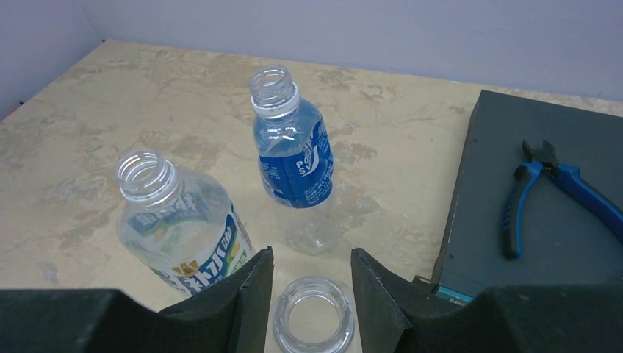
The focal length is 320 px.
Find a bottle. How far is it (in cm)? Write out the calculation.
Position in the image: (180, 231)
Edges: (137, 256), (214, 179)
Size in the image = √((214 - 137)² + (256 - 179)²) = 109 px
Physical size ≈ 6.8 cm
Distance from the camera = focal length · physical size / size in the image = 320 · 6.8 / 109 = 20.0 cm
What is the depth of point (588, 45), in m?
0.418
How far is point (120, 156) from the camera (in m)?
0.452
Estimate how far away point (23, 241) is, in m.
0.376
